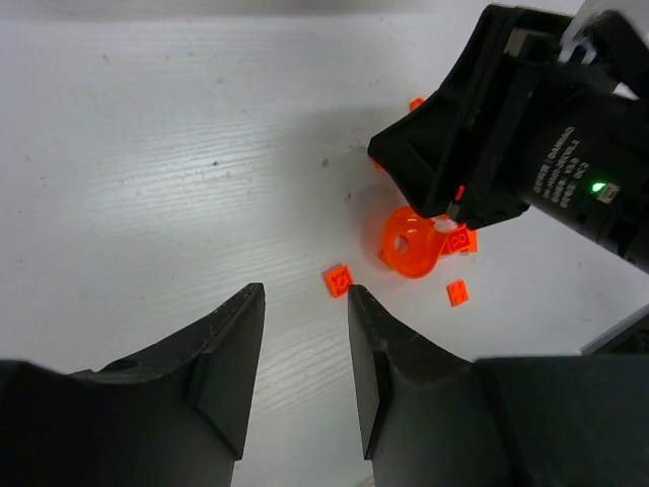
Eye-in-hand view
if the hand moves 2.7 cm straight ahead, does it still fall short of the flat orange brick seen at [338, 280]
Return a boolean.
true
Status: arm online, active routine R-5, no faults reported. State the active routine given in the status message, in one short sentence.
The active routine is R-5.
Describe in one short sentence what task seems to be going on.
Robot grippers seem to be picking up or sorting small orange pieces.
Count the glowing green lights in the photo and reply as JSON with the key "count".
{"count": 1}
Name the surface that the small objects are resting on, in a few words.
A scuffed white tabletop
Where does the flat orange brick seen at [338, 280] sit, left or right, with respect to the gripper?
right
